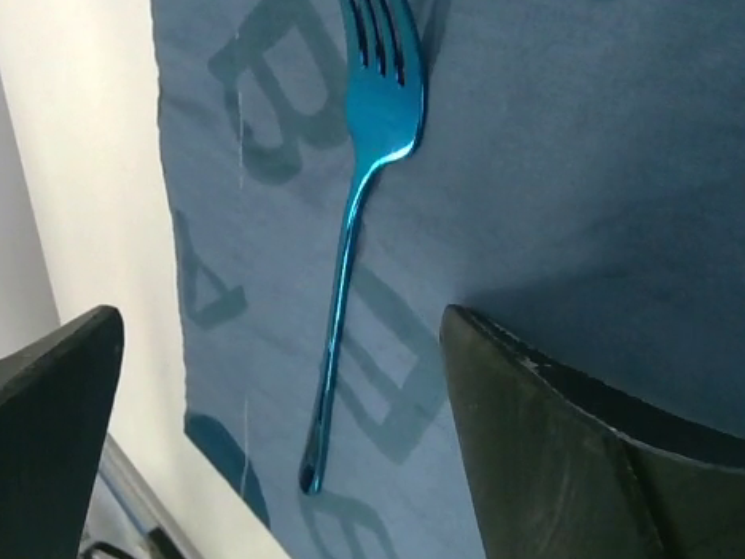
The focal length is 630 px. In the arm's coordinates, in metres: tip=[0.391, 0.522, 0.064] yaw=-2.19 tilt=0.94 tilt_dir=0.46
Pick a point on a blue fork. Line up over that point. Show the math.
Blue fork: pixel (386, 88)
Going straight down, the gripper lands at: (374, 270)
Gap right in the image ≈ 0.003 m
Gap up in the image ≈ 0.050 m
Image right, in the arm's axes = (cos(yaw), sin(yaw)) = (cos(-2.19), sin(-2.19)) = (-0.580, -0.814)
Image up, in the arm's axes = (-sin(yaw), cos(yaw)) = (0.814, -0.580)
Move = gap right × image right + gap up × image up = 0.003 × (-0.580, -0.814) + 0.050 × (0.814, -0.580) = (0.039, -0.031) m
Target = tip + move = (0.391, 0.522) + (0.039, -0.031) = (0.430, 0.491) m
Distance to move = √(0.039² + (-0.031)²) = 0.050 m
Lined up before moving (within 0.02 m)? 0.050 ≥ 0.02, so no
